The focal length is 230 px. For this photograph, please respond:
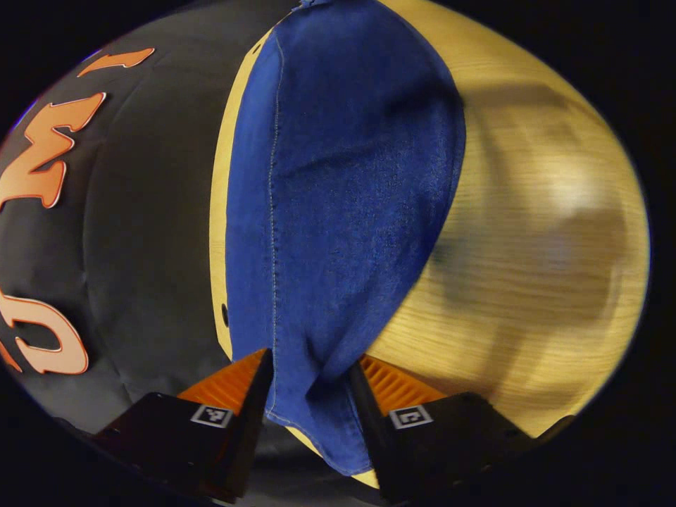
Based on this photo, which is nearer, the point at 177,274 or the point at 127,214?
the point at 127,214

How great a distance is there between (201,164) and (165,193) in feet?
0.45

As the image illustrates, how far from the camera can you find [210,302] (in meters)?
0.53

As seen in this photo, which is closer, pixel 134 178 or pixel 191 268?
pixel 134 178

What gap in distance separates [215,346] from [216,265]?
28.7cm

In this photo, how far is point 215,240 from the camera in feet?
1.57

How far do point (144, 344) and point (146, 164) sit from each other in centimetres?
52.0

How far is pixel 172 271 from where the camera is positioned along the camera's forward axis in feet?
1.46

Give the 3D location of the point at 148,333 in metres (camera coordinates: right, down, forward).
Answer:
(-0.469, 0.229, 0.381)

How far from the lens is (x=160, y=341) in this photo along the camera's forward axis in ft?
1.33

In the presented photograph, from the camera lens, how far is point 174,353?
43.3 cm

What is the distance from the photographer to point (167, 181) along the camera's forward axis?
411 mm

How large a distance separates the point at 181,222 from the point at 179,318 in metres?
0.29

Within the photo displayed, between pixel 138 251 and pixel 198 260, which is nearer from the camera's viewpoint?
pixel 138 251

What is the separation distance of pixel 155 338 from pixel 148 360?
86mm

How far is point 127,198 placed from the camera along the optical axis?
33.1 cm

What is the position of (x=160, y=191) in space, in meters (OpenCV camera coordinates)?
(-0.422, -0.177, 0.402)

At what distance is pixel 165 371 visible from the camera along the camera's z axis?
398mm

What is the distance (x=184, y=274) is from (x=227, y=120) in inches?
18.62

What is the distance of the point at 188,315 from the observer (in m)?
0.48

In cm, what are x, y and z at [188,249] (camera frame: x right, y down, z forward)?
(-37.6, -1.4, 48.0)
